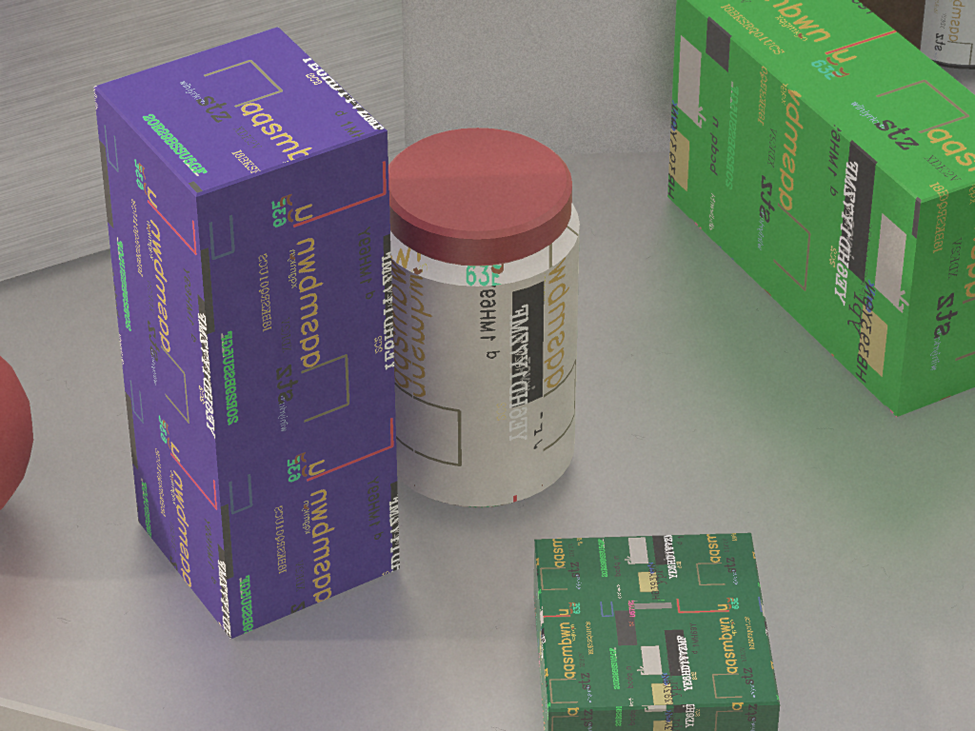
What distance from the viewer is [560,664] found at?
3.208ft

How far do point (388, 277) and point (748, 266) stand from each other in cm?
25.8

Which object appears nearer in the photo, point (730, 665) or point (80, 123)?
point (730, 665)

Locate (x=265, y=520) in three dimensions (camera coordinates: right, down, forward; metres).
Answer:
(-0.076, 0.053, 1.004)

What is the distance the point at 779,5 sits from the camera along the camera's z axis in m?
1.162

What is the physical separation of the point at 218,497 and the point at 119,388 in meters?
0.163

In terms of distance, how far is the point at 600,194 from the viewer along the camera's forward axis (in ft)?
4.059

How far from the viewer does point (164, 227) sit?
94.3 cm

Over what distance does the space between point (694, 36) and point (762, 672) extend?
0.304 meters

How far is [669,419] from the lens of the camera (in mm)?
1122

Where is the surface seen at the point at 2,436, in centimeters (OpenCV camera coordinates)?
(-17.2, 2.5, 103.7)

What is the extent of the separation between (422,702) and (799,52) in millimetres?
306

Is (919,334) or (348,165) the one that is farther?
(919,334)

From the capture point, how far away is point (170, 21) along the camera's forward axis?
115.3 cm

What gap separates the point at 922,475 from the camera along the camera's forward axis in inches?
43.18

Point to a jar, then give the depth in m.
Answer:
(483,316), 1.019 m

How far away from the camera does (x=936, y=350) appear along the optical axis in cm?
111.1

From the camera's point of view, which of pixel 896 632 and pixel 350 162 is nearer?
pixel 350 162
